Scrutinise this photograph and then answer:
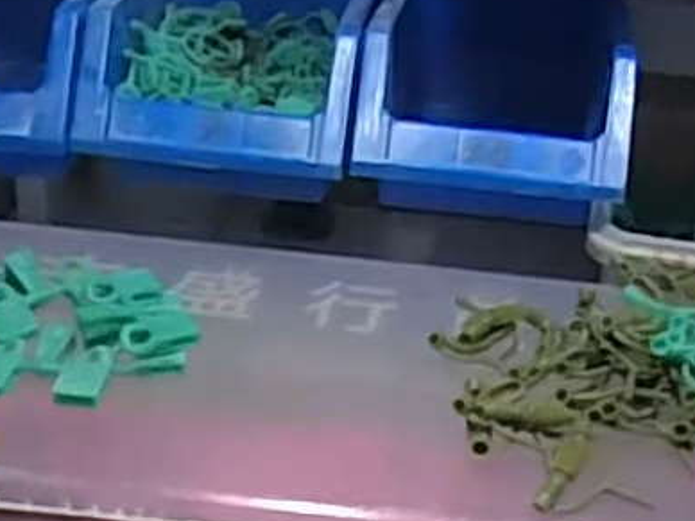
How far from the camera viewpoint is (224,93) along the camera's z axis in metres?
0.585

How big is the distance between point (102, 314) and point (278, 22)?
28.0cm

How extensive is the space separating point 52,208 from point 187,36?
0.693 ft

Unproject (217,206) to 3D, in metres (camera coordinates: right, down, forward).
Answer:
(-0.083, -0.034, 0.779)

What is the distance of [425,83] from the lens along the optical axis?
689 millimetres

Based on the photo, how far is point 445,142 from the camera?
536mm

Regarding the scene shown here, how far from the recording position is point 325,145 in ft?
1.759

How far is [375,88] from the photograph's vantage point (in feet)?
1.763

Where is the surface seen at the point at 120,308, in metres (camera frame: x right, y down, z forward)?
(-0.085, 0.019, 0.458)

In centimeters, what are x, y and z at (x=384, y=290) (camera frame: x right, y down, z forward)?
(1.6, 1.3, 50.7)

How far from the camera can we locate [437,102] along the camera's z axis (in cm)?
69.5

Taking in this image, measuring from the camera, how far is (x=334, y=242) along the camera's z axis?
804mm

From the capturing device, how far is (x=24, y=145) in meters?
0.557

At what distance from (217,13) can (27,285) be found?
24.4 centimetres

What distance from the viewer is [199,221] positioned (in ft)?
2.559

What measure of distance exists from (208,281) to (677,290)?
200 mm
